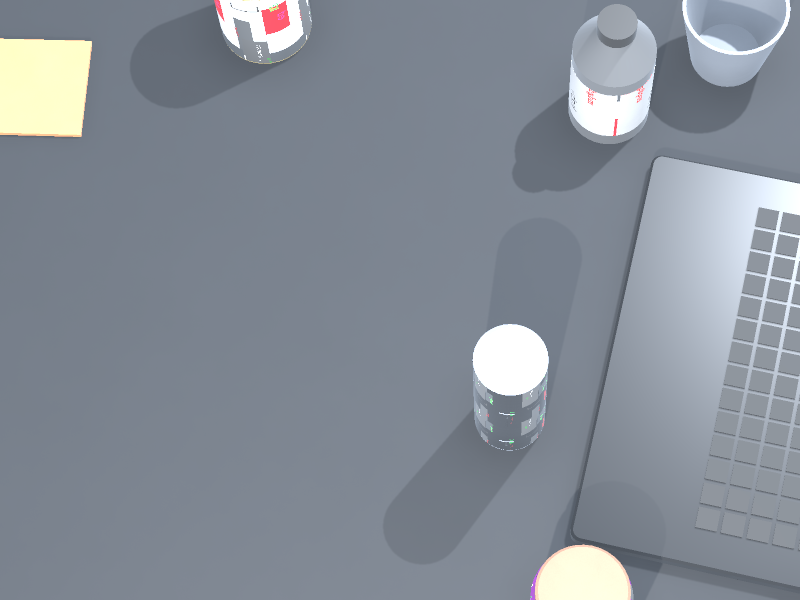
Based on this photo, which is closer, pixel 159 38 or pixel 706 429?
pixel 706 429

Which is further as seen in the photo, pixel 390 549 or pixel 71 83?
pixel 71 83

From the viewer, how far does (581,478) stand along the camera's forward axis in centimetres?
158.5

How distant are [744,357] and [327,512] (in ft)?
1.099

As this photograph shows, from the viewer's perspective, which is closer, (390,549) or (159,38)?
(390,549)

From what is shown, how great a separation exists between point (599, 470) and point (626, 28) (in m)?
0.327

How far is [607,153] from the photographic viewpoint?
1.694m

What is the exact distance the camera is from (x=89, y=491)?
160.8cm

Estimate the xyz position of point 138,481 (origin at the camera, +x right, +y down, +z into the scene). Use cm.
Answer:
(-19.7, 13.7, 160.9)

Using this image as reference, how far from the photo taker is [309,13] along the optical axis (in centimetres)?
172.4

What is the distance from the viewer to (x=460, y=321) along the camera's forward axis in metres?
1.646

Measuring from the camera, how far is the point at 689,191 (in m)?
1.666

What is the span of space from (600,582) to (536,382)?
145 millimetres

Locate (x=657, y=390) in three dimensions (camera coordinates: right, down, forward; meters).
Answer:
(0.194, 0.068, 1.606)

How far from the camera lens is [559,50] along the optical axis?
1.730 meters

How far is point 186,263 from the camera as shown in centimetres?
167.4

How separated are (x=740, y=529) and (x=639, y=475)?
8.3 centimetres
